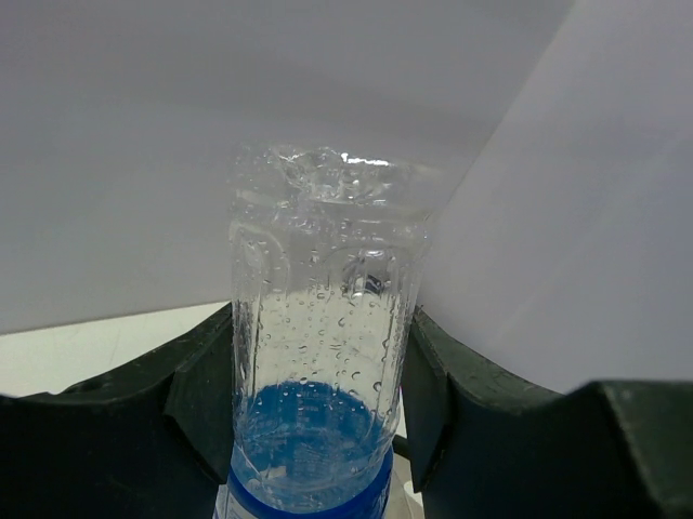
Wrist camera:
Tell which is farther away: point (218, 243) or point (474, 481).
Point (218, 243)
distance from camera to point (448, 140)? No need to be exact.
0.72 metres
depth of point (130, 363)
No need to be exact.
0.09 metres
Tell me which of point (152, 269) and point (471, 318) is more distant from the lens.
Point (471, 318)
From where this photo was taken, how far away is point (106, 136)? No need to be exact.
0.41 metres
